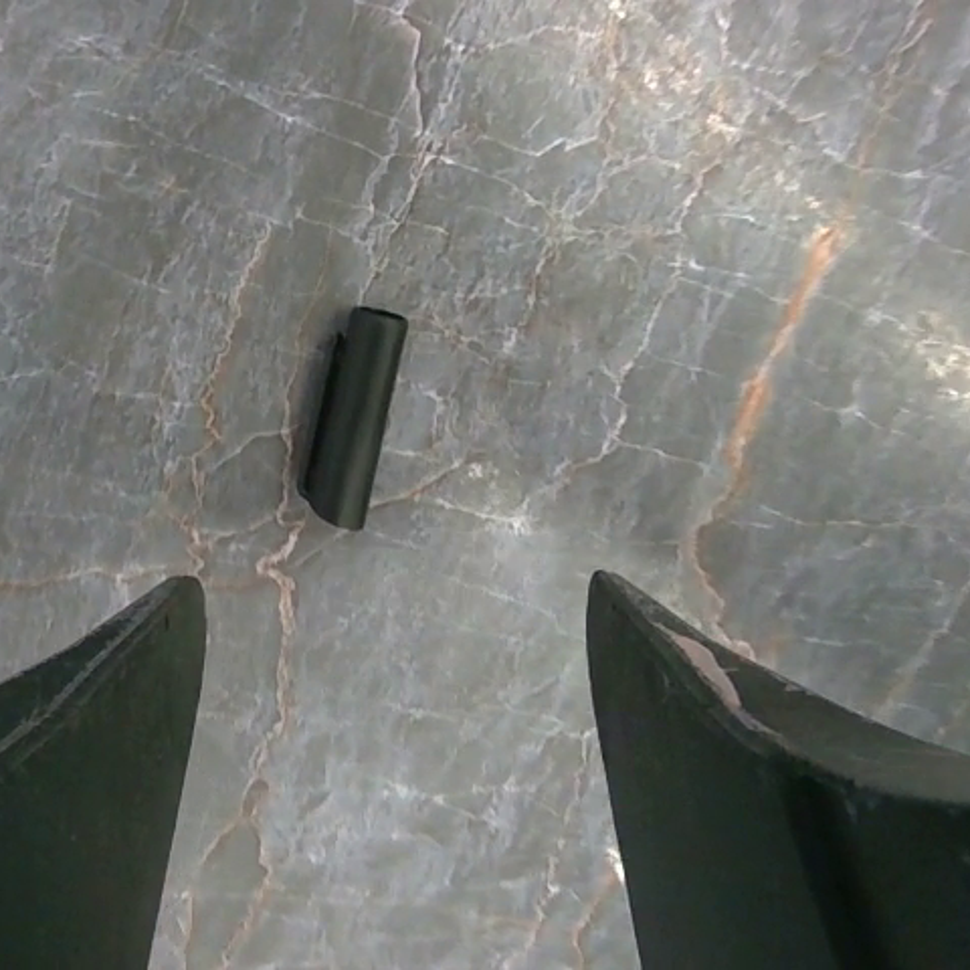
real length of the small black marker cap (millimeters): 41
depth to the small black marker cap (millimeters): 163
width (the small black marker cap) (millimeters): 13
